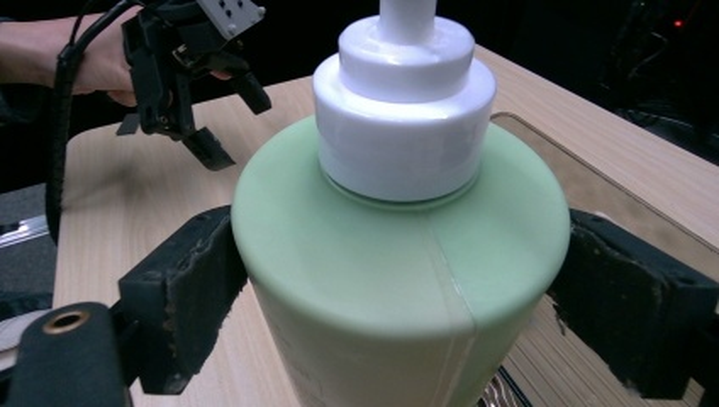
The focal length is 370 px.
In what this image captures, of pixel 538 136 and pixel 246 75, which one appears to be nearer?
pixel 246 75

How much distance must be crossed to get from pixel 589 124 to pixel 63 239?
55.7 cm

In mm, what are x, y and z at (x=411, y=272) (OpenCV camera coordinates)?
(9, 12, 62)

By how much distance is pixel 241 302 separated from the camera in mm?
270

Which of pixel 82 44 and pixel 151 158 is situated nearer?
pixel 82 44

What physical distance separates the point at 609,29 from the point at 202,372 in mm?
1654

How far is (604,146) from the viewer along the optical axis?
403 millimetres

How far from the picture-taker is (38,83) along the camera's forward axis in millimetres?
297

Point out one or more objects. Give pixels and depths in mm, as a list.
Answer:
- bottle (399, 255): 63 mm

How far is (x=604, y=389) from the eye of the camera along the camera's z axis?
22.0cm

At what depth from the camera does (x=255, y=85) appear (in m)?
0.37

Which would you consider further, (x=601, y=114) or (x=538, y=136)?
(x=601, y=114)

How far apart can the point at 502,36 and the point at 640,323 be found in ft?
5.42

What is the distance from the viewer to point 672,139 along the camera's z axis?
1479mm

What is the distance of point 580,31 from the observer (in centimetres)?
137.4

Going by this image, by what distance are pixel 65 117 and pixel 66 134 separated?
0.02 meters

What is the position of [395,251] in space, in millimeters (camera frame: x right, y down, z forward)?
(6, 8, 64)

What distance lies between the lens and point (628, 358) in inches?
2.75
